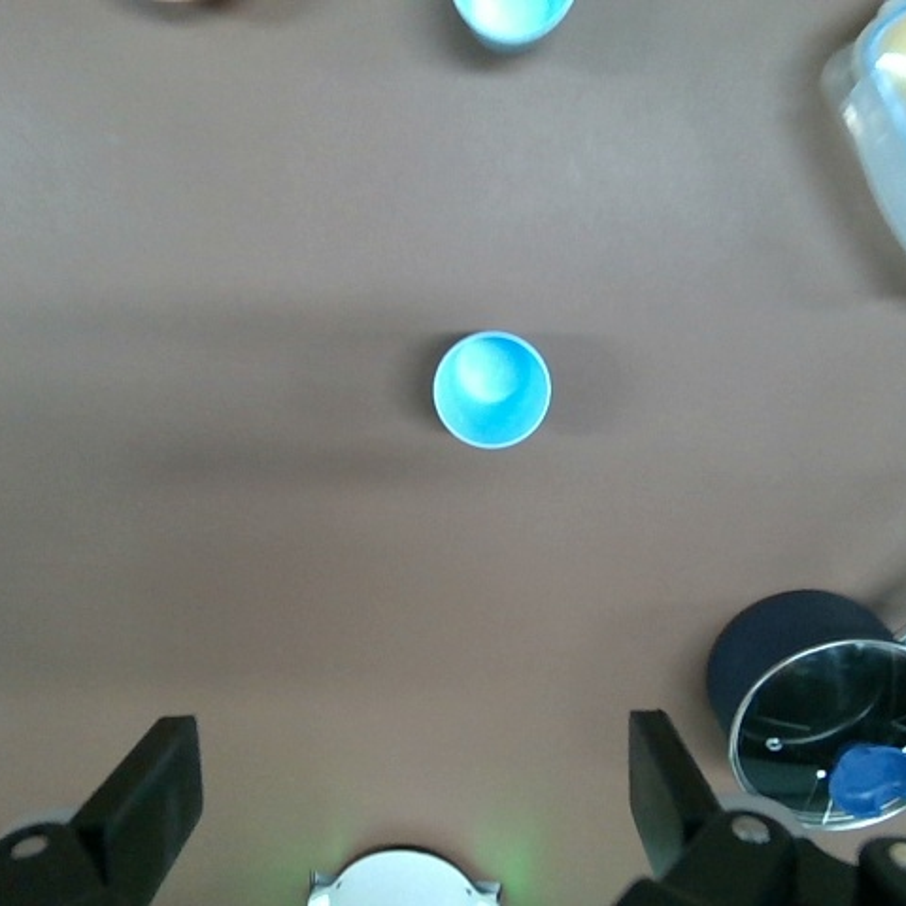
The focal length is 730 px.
> If I want the fingers aimed exactly at the blue cup located at (491, 391), how do I shift them without going forward?
35 mm right, then 63 mm up
> how far till the fingertips are even with the blue cup located at (491, 391)
around 401 mm
